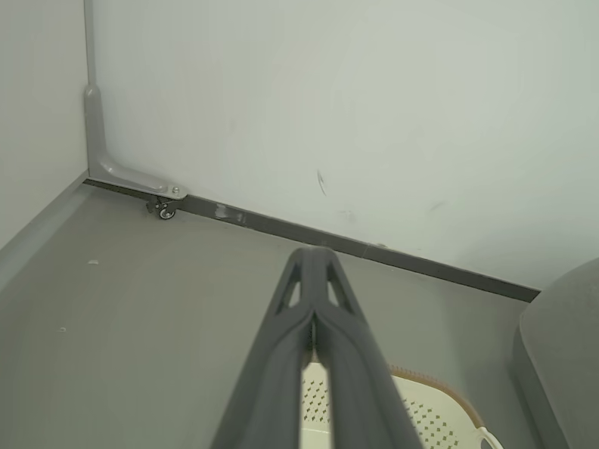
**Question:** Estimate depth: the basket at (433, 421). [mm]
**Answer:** approximately 541mm

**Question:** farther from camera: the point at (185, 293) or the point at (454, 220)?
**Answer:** the point at (454, 220)

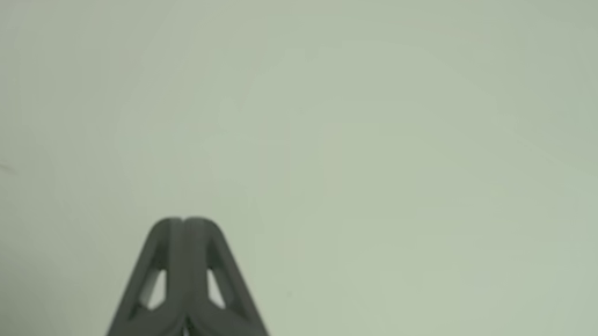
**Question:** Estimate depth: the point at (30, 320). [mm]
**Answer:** approximately 876mm

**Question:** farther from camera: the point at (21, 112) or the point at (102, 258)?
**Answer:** the point at (102, 258)

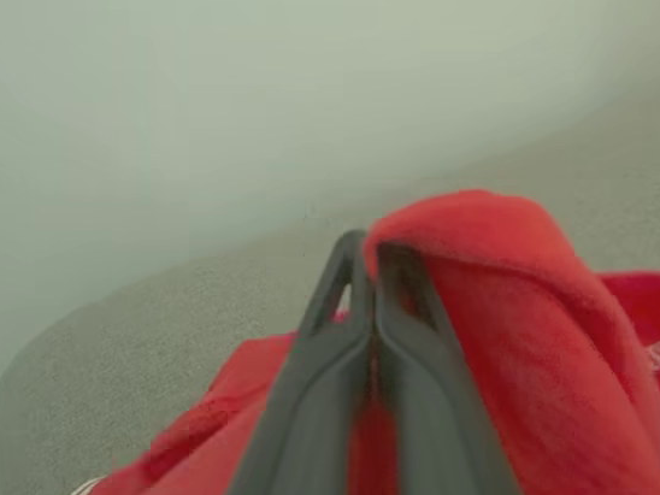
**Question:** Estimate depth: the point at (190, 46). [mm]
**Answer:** approximately 636mm

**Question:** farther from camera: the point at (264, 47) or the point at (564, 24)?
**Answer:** the point at (564, 24)

